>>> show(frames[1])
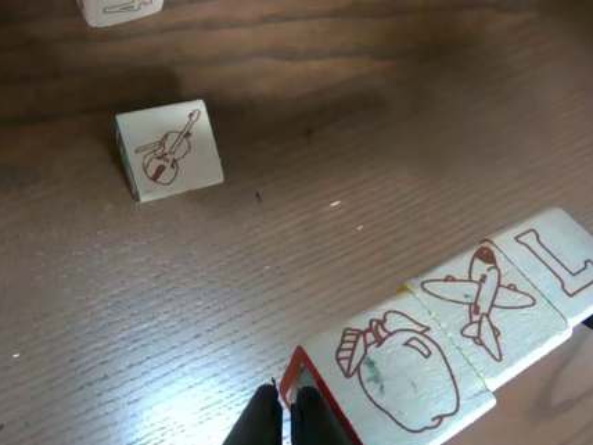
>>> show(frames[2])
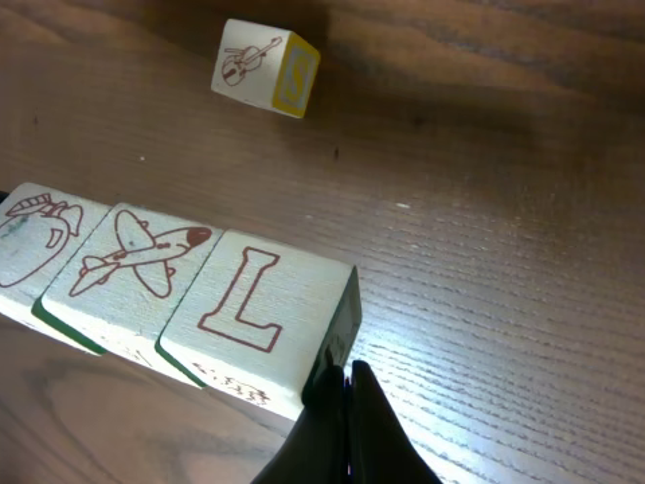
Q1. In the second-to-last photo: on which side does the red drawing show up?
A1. right

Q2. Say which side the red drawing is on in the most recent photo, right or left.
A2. left

